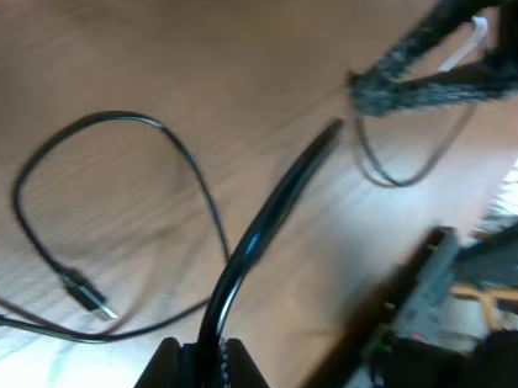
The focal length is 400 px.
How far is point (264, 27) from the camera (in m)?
0.342
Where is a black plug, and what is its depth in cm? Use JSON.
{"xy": [79, 286], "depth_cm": 25.5}
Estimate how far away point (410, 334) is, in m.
0.422
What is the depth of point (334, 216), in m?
0.395
